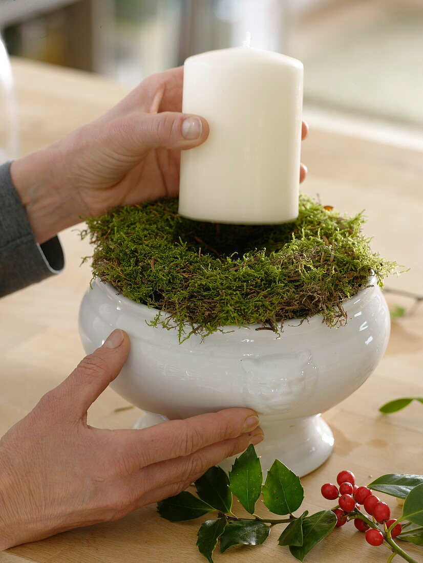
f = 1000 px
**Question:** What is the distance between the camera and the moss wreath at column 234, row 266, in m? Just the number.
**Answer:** 0.671

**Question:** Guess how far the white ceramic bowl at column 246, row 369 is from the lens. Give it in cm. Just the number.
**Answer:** 65.1

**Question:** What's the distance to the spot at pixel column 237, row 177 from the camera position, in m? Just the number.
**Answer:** 0.699

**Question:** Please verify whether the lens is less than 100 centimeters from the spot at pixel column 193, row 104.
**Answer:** yes

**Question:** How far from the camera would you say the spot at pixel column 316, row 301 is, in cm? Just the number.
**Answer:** 65.4

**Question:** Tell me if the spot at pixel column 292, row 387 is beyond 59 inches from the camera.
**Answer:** no

